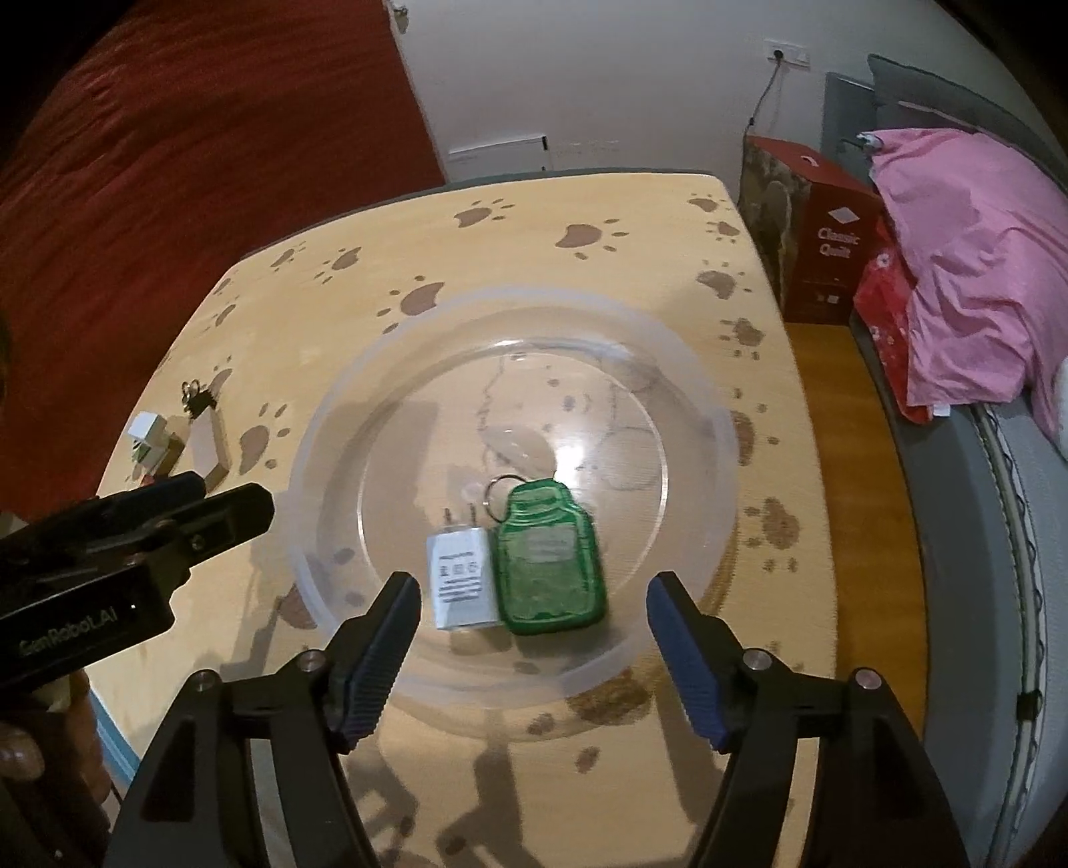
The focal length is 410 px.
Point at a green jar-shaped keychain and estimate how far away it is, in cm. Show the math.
Location: (551, 583)
Edge pixels: (533, 481), (557, 631)
Size in pixels = √((557 − 533)² + (631 − 481)²) = 152 px
Physical size ≈ 6.5 cm
Distance from the camera = focal length × physical size / size in pixels = 410 × 6.5 / 152 = 17.5 cm
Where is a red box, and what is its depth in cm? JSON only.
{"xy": [810, 215], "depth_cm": 78.7}
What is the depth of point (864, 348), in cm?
95.7
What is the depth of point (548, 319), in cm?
25.2
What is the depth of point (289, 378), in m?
0.294
